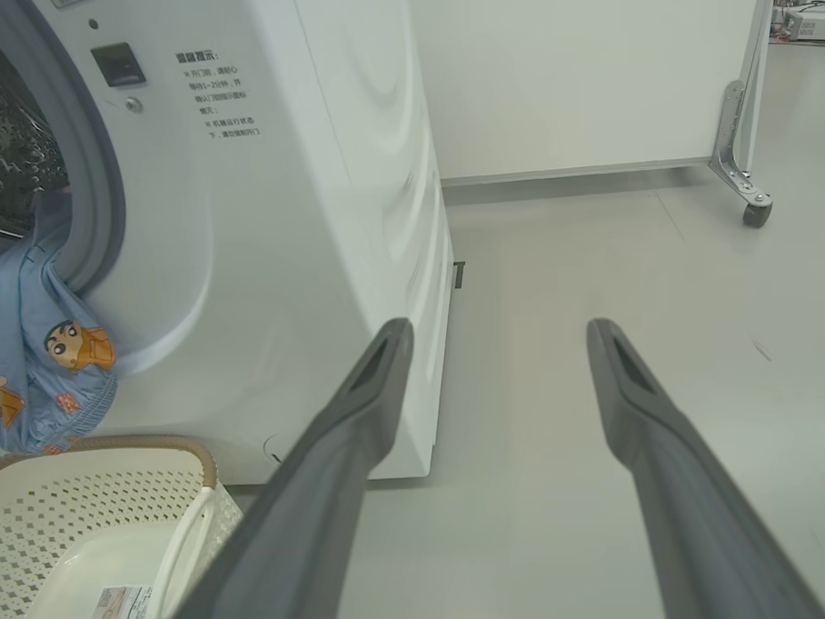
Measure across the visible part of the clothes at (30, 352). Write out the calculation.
Physical span ≈ 17.3 cm
Opposite edges: (6, 248), (54, 451)
Span in the image = sqrt((54 - 6)^2 + (451 - 248)^2) = 209 px
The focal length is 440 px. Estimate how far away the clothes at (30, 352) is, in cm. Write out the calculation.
Distance = focal length * physical span / span in the image = 440 * 17.3 / 209 = 36.4 cm
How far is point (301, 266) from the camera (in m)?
0.32
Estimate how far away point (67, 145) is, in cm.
27.7
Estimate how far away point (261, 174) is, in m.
0.27
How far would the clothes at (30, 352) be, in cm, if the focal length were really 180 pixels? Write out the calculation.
Distance = focal length * physical span / span in the image = 180 * 17.3 / 209 = 14.9 cm
